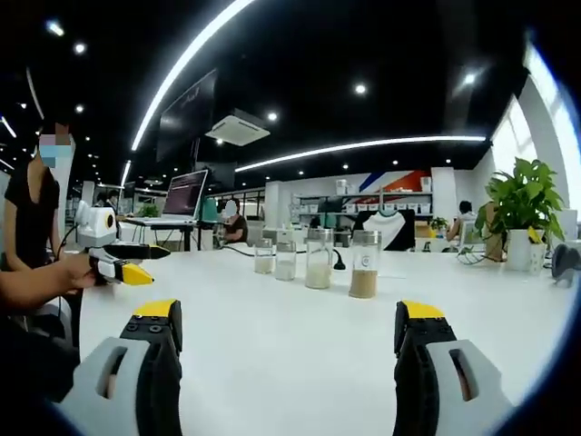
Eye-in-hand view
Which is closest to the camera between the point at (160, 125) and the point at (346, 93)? the point at (160, 125)
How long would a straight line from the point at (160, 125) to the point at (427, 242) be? 10.2 feet
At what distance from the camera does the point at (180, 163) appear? 15.3 feet
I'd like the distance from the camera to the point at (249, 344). 0.5 feet
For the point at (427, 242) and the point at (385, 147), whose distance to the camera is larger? the point at (385, 147)
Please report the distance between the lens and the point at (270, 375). 0.4 feet
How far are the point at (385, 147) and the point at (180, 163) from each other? 18.1 feet
